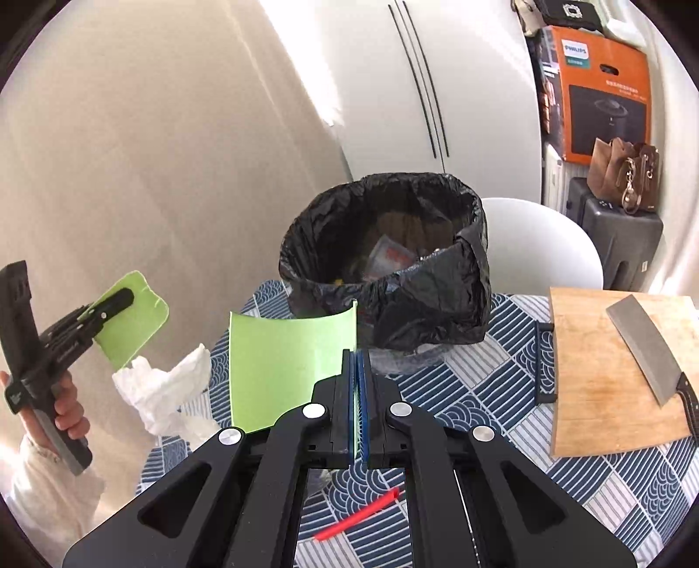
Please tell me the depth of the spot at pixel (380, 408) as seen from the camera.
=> approx. 3.3 in
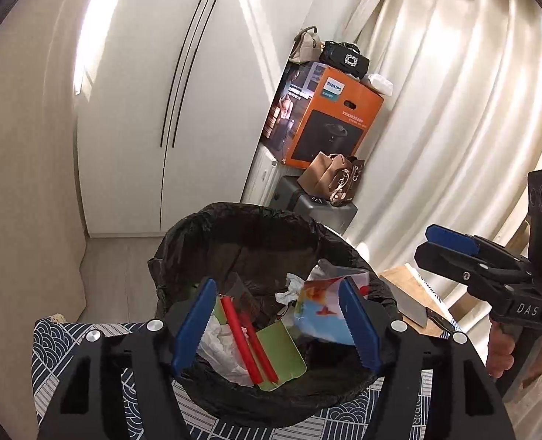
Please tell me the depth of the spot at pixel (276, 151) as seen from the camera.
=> approx. 44.3 in
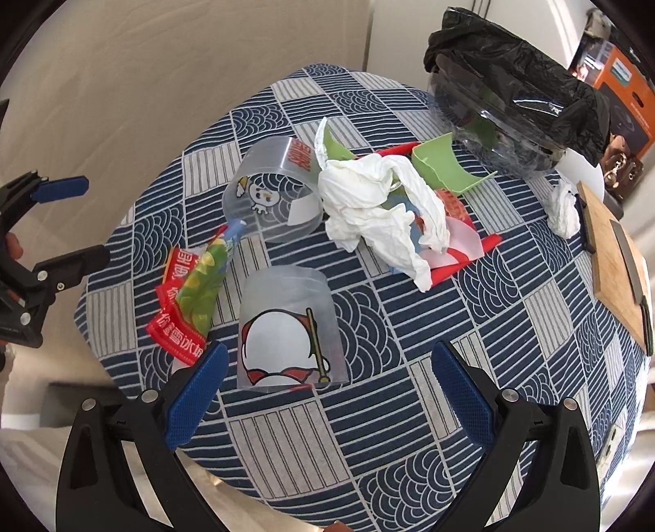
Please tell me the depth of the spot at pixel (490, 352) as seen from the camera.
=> approx. 7.2 in
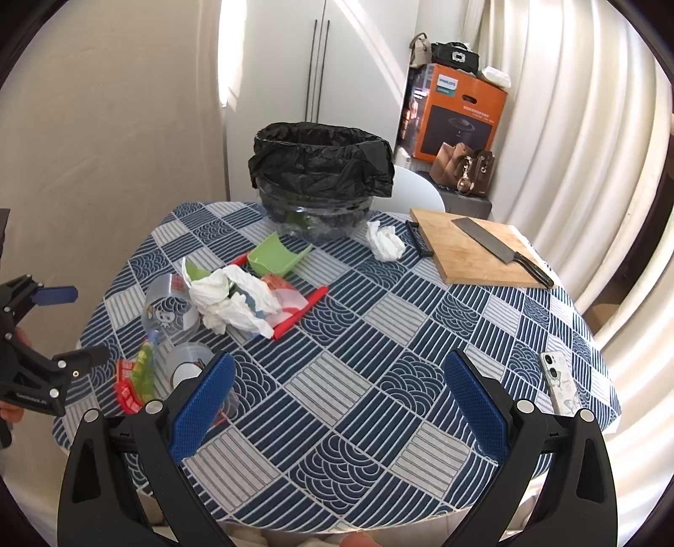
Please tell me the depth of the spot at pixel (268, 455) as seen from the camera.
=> approx. 8.4 in
